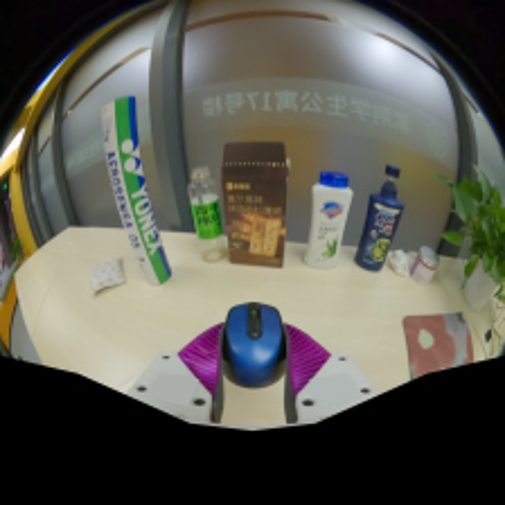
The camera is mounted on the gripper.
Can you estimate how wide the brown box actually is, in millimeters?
113
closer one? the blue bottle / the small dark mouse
small dark mouse
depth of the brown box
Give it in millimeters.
319
